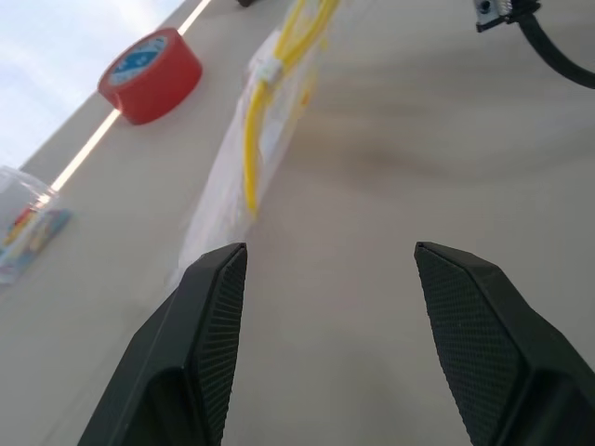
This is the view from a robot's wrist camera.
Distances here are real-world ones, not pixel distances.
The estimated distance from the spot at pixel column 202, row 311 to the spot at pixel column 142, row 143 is 36 cm.
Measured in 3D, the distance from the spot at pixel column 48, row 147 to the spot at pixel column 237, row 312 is 53 cm.
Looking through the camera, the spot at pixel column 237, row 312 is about 8 cm away.
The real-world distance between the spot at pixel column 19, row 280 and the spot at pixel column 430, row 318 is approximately 36 cm.
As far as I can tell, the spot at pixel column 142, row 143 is 38 cm from the camera.
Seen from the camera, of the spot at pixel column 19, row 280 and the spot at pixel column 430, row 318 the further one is the spot at pixel column 19, row 280.
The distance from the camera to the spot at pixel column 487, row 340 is 7 cm.
